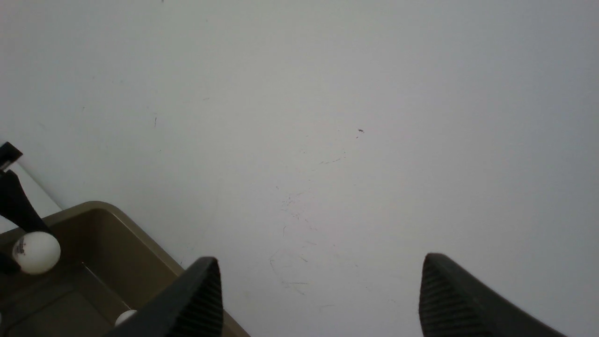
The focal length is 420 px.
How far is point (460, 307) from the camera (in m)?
0.092
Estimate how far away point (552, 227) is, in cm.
38.9
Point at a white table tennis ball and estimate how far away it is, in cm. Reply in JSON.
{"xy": [36, 249], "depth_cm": 41.6}
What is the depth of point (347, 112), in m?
0.435
